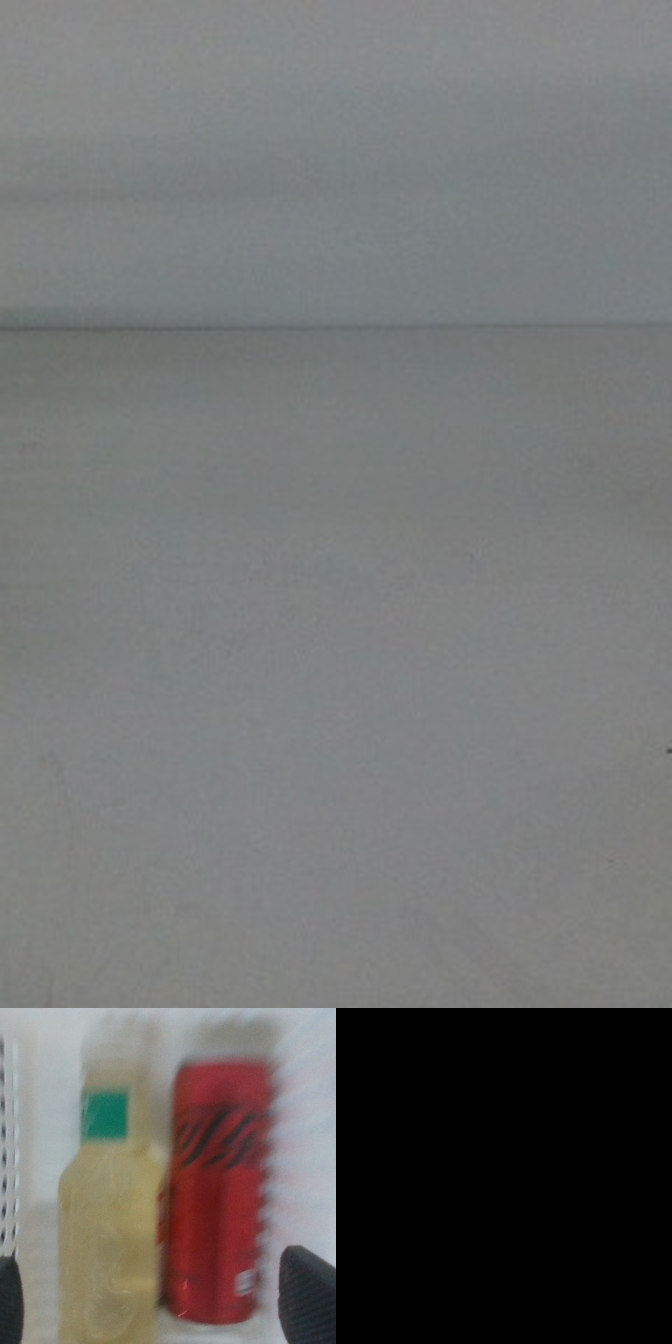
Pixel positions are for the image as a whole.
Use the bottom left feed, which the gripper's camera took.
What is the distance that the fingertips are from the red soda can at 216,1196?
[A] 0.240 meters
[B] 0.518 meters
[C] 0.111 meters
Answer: [C]
